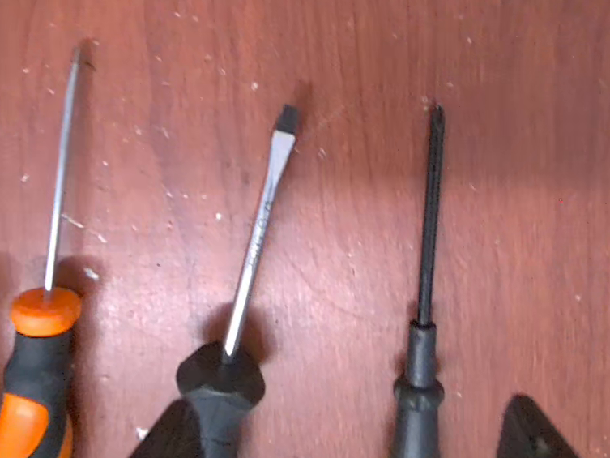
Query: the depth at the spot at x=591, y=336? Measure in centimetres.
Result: Approx. 18.3 centimetres.
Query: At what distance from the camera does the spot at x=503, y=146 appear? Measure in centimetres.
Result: Approx. 16.8 centimetres.
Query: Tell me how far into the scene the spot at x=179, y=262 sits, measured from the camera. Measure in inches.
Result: Approx. 7.5 inches.
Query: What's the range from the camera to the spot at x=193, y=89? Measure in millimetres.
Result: Approx. 173 millimetres.
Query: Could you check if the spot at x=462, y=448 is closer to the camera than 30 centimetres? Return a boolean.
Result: True
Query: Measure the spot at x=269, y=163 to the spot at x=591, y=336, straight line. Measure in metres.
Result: Approx. 0.121 metres.
